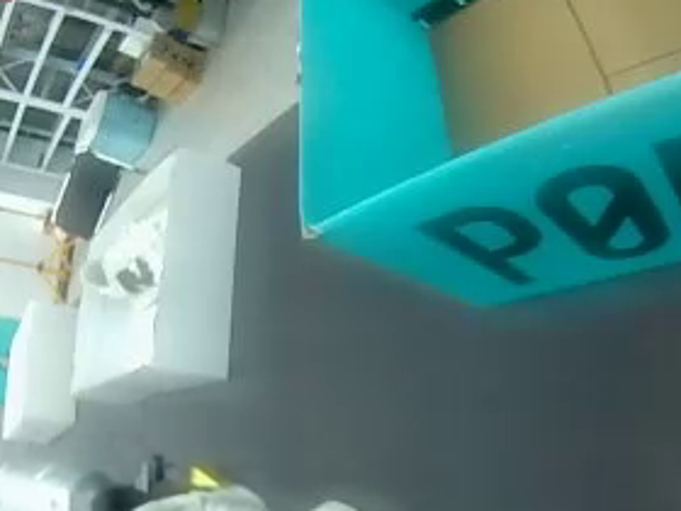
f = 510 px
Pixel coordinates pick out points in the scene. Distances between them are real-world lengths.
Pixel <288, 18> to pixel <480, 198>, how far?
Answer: About 2640 millimetres.
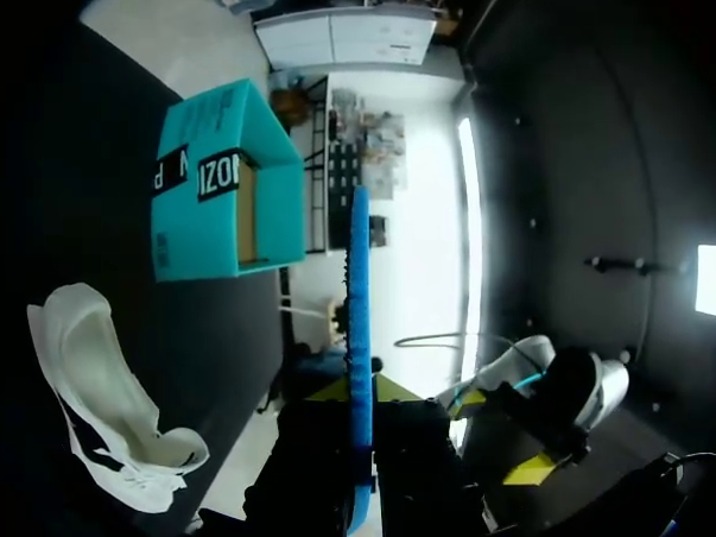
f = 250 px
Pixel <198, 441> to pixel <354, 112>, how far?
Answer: About 3616 millimetres.
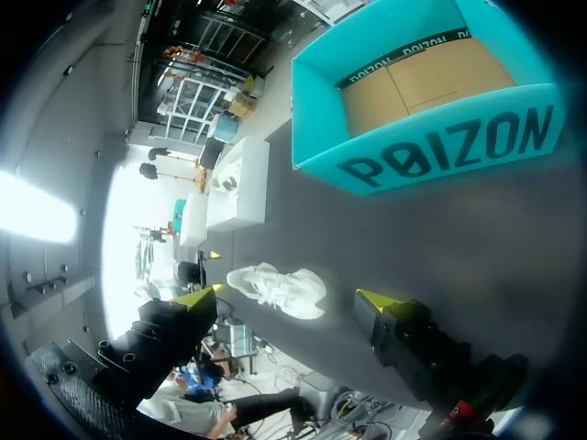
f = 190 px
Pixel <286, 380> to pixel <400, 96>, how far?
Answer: About 2215 millimetres.
